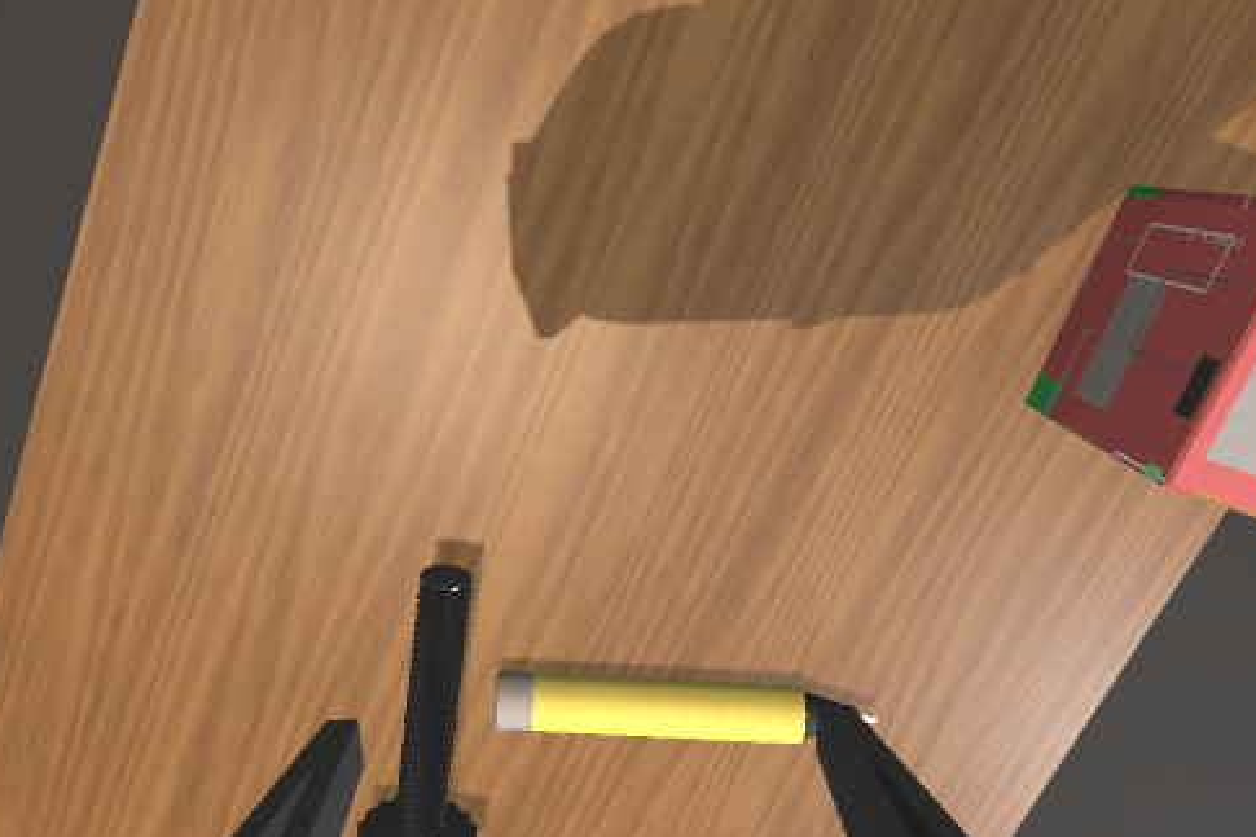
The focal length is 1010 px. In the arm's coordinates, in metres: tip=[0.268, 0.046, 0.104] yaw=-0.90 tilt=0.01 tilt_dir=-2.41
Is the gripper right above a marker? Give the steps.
Marker: pixel (656, 708)
Where the gripper would land: (582, 407)
Gap right in the image ≈ 0.015 m
Gap up in the image ≈ -0.069 m
Image right, in the arm's axes = (cos(yaw), sin(yaw)) = (cos(-0.90), sin(-0.90)) = (0.622, -0.783)
Image up, in the arm's axes = (-sin(yaw), cos(yaw)) = (0.783, 0.622)
Move = gap right × image right + gap up × image up = 0.015 × (0.622, -0.783) + (-0.069) × (0.783, 0.622) = (-0.045, -0.055) m
New position = tip + move = (0.268, 0.046) + (-0.045, -0.055) = (0.223, -0.009) m
Length of the move = √((-0.045)² + (-0.055)²) = 0.071 m
Lined up (within 0.02 m)? 0.071 ≥ 0.02, so no
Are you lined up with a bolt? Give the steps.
Bolt: pixel (420, 830)
Where the gripper would land: (582, 407)
Gap right in the image ≈ -0.041 m
Gap up in the image ≈ -0.095 m
Image right, in the arm's axes = (cos(yaw), sin(yaw)) = (cos(-0.90), sin(-0.90)) = (0.622, -0.783)
Image up, in the arm's axes = (-sin(yaw), cos(yaw)) = (0.783, 0.622)
Move = gap right × image right + gap up × image up = -0.041 × (0.622, -0.783) + (-0.095) × (0.783, 0.622) = (-0.100, -0.027) m
New position = tip + move = (0.268, 0.046) + (-0.100, -0.027) = (0.168, 0.019) m
Length of the move = √((-0.100)² + (-0.027)²) = 0.104 m
Lined up (within 0.02 m)? 0.104 ≥ 0.02, so no
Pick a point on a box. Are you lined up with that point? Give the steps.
Box: pixel (1249, 361)
Where the gripper would land: (582, 407)
Gap right in the image ≈ 0.108 m
Gap up in the image ≈ 0.019 m
Image right, in the arm's axes = (cos(yaw), sin(yaw)) = (cos(-0.90), sin(-0.90)) = (0.622, -0.783)
Image up, in the arm's axes = (-sin(yaw), cos(yaw)) = (0.783, 0.622)
Move = gap right × image right + gap up × image up = 0.108 × (0.622, -0.783) + 0.019 × (0.783, 0.622) = (0.082, -0.073) m
New position = tip + move = (0.268, 0.046) + (0.082, -0.073) = (0.350, -0.027) m
Length of the move = √(0.082² + (-0.073)²) = 0.110 m
Lined up (within 0.02 m)? 0.110 ≥ 0.02, so no
